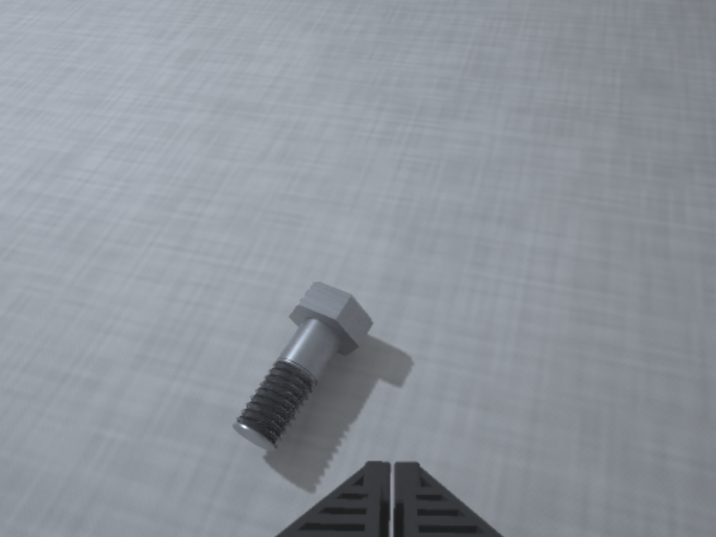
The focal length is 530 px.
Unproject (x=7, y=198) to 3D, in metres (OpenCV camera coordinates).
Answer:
(-0.208, -0.041, 0.330)

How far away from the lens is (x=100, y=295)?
27.5 centimetres

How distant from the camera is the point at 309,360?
0.211m

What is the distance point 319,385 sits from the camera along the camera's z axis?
0.230m

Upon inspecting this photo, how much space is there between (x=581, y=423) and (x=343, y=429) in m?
0.097

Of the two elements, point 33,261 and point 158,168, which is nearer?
point 33,261

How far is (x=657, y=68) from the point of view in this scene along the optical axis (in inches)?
13.43

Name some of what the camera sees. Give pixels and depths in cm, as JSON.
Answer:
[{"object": "bolt", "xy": [303, 361], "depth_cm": 21.0}]

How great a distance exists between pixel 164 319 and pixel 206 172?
0.340ft

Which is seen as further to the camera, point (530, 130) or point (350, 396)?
point (530, 130)

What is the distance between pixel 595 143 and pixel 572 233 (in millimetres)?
74

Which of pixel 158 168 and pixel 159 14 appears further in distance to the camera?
pixel 159 14

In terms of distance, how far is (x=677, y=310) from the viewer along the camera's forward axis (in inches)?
9.10

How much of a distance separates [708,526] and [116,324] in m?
0.265

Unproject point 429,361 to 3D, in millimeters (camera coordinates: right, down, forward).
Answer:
(32, 41, 231)

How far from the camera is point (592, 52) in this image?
0.359 meters

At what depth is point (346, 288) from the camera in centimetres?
26.0

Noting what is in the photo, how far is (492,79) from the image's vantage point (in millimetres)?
352
